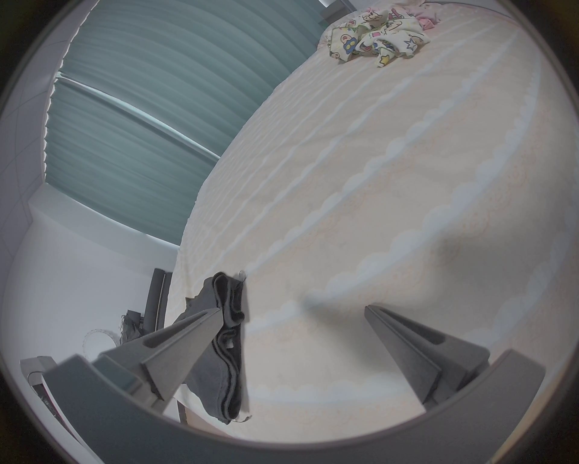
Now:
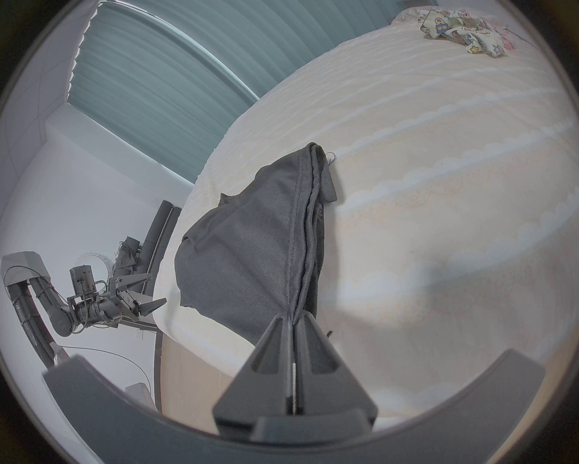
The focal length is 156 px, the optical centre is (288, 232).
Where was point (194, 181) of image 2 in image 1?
[180, 244]
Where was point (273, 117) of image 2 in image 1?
[220, 197]
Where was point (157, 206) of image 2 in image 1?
[150, 275]
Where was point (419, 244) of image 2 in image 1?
[283, 370]
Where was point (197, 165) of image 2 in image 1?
[179, 228]
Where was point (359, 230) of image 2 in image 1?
[256, 351]
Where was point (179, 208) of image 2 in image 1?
[170, 275]
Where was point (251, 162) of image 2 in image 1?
[206, 255]
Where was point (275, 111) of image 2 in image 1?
[222, 188]
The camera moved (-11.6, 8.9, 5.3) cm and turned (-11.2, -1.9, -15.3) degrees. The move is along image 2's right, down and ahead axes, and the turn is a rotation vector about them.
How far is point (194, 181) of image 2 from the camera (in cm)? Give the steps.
In image 1: (180, 244)
Lens distortion: too large to triangulate
Depth by eye ≈ 206.9 cm
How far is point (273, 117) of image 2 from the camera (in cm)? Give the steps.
In image 1: (220, 197)
Lens distortion: too large to triangulate
Depth by eye ≈ 41.5 cm
